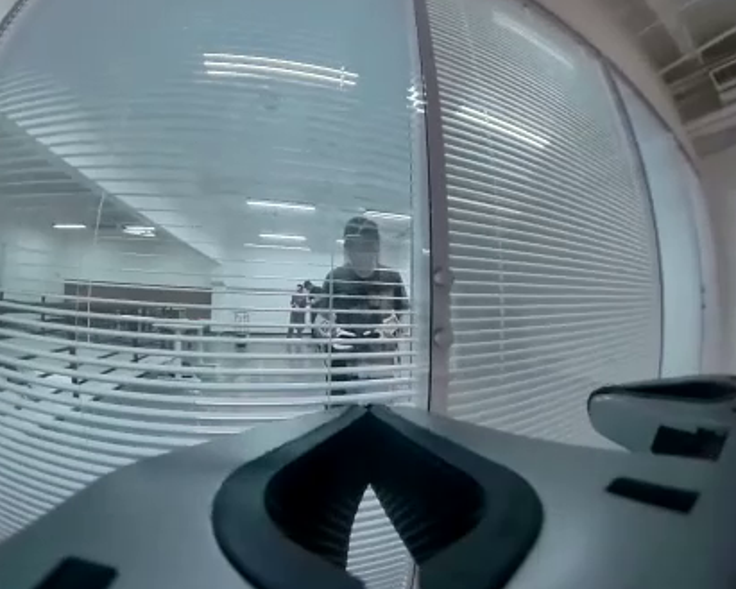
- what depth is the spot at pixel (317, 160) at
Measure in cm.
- 39.0 cm.
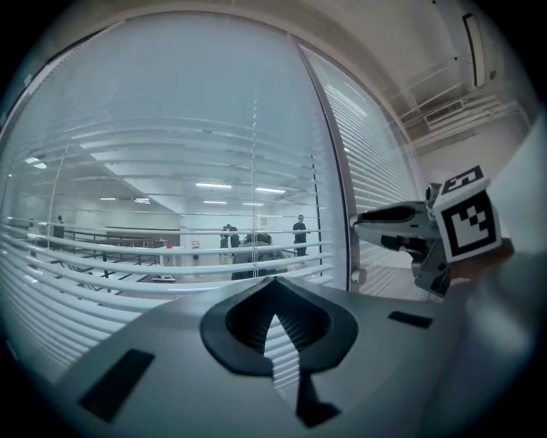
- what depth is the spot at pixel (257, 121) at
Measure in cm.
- 18.2 cm.
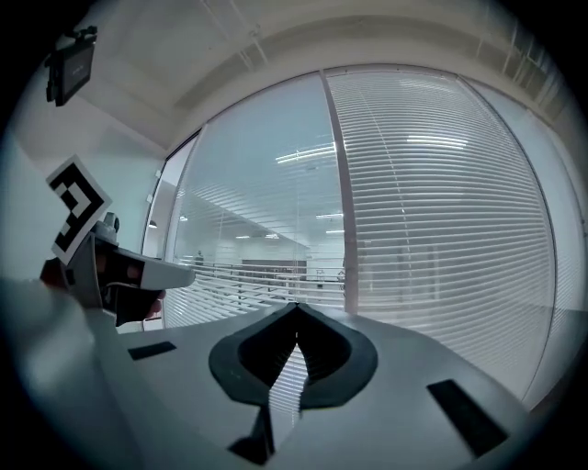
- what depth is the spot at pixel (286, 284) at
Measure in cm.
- 42.1 cm.
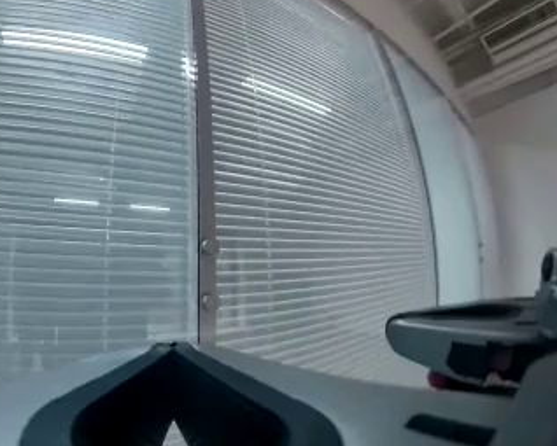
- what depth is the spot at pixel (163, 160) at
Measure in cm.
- 37.8 cm.
